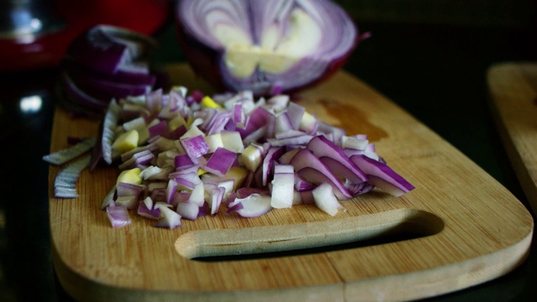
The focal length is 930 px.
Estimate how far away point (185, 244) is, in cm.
33.9
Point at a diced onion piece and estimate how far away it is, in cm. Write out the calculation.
Pixel: (283, 186)
Edges: (280, 208), (284, 164)
Apparent size = √((284 − 280)² + (208 − 164)²) = 44 px
True size ≈ 1.7 cm
Depth = focal length × true size ÷ apparent size = 930 × 1.7 ÷ 44 = 35.9 cm
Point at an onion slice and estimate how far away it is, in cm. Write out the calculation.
Pixel: (70, 152)
Edges: (46, 161), (96, 140)
Apparent size = √((96 − 46)² + (161 − 140)²) = 54 px
True size ≈ 2.3 cm
Depth = focal length × true size ÷ apparent size = 930 × 2.3 ÷ 54 = 39.6 cm
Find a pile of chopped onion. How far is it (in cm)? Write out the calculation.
Pixel: (231, 157)
Edges: (95, 152), (412, 187)
Apparent size = √((412 − 95)² + (187 − 152)²) = 319 px
True size ≈ 12.8 cm
Depth = focal length × true size ÷ apparent size = 930 × 12.8 ÷ 319 = 37.3 cm
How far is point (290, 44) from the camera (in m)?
0.473
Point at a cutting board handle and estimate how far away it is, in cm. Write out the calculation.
Pixel: (305, 234)
Edges: (177, 247), (441, 219)
Apparent size = √((441 − 177)² + (247 − 219)²) = 265 px
True size ≈ 9.9 cm
Depth = focal length × true size ÷ apparent size = 930 × 9.9 ÷ 265 = 34.7 cm
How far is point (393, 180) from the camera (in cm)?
36.1
